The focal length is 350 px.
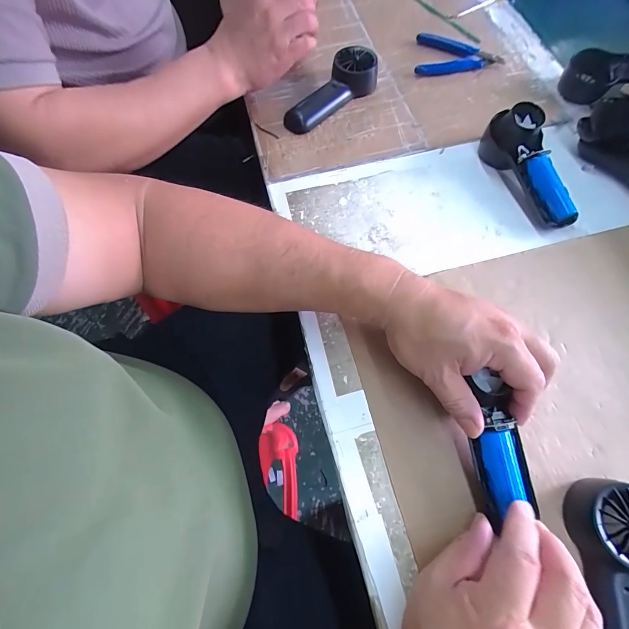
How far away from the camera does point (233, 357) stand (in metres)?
0.59

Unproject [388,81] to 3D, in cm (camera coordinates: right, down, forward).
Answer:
(10.2, -32.1, 47.9)

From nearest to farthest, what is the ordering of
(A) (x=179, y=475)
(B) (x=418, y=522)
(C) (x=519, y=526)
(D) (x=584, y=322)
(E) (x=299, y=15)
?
(C) (x=519, y=526) < (A) (x=179, y=475) < (B) (x=418, y=522) < (D) (x=584, y=322) < (E) (x=299, y=15)

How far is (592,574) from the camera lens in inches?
10.06

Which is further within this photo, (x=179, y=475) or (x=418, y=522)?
(x=418, y=522)

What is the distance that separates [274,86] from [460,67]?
0.26 metres

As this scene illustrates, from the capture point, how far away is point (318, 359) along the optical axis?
332 millimetres

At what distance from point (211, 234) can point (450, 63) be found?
17.22 inches

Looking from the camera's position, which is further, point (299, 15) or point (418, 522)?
point (299, 15)

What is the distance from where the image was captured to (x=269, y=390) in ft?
2.02

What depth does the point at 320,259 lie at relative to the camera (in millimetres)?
280

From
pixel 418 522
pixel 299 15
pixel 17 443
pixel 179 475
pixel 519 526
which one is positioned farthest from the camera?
pixel 299 15

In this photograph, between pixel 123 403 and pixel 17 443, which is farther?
pixel 123 403

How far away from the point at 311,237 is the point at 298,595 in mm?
400

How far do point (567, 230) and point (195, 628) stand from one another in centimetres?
48.1

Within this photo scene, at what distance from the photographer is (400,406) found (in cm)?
32.7

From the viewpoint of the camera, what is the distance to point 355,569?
0.40 meters

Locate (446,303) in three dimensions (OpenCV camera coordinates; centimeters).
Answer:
(9.9, -0.8, 26.1)

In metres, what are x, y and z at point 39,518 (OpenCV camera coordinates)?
(-0.138, 0.102, 0.174)

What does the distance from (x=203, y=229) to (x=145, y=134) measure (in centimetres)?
21.6

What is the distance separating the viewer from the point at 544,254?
1.226ft

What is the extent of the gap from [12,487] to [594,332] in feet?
1.50

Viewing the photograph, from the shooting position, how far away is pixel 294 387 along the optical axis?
1.03m
